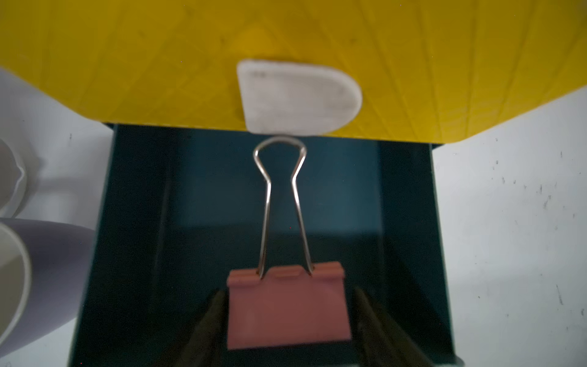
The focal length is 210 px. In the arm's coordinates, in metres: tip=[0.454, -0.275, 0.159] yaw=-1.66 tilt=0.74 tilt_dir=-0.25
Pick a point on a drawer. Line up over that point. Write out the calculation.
Drawer: pixel (182, 214)
Going straight down, the gripper lands at: (290, 295)
Offset right in the picture ≈ -0.074 m
Offset up in the picture ≈ 0.041 m
Picture right, in the arm's axes = (cos(yaw), sin(yaw)) = (cos(-1.66), sin(-1.66)) = (-0.089, -0.996)
Picture up, in the arm's axes = (-sin(yaw), cos(yaw)) = (0.996, -0.089)
Move = offset right * picture right + offset up * picture up = -0.074 * (-0.089, -0.996) + 0.041 * (0.996, -0.089) = (0.047, 0.070) m
Goal = tip + move = (0.454, -0.275) + (0.047, 0.070) = (0.501, -0.205) m
Distance to move = sqrt(0.047^2 + 0.070^2) = 0.084 m
Lined up before the move (within 0.02 m)? 0.084 >= 0.02, so no
